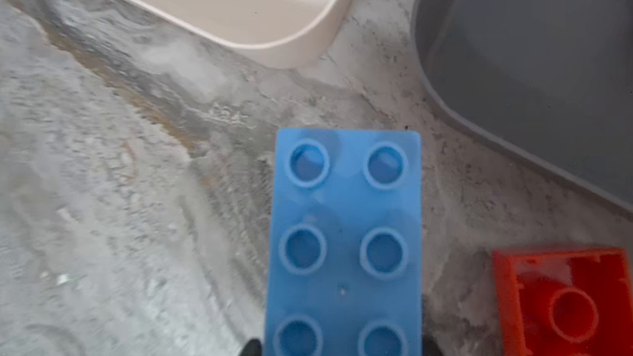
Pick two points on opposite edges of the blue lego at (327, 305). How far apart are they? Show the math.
Actual span ~ 3.0 cm
Opposite edges: (266, 304), (420, 308)
Span in pixels = sqrt((420 - 266)**2 + (308 - 304)**2) = 154 px
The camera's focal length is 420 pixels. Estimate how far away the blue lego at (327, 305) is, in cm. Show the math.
Distance from the camera = focal length * actual span / span in pixels = 420 * 3.0 / 154 = 8.2 cm
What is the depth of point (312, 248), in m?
0.084
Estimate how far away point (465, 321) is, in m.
0.135
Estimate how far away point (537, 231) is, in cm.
13.7
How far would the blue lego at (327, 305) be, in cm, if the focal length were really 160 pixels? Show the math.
Distance from the camera = focal length * actual span / span in pixels = 160 * 3.0 / 154 = 3.1 cm
